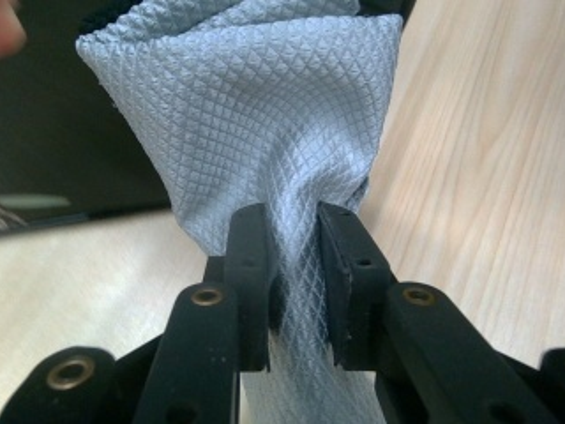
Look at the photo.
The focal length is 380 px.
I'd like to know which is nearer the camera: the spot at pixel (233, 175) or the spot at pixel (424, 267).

spot at pixel (233, 175)

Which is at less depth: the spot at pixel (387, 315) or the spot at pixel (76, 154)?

spot at pixel (387, 315)

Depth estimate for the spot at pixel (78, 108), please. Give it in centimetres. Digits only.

9.5

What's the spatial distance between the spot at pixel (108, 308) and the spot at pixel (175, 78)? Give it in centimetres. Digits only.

8.6

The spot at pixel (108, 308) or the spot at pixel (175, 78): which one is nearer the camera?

spot at pixel (175, 78)

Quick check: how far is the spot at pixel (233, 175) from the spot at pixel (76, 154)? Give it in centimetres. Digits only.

5.1

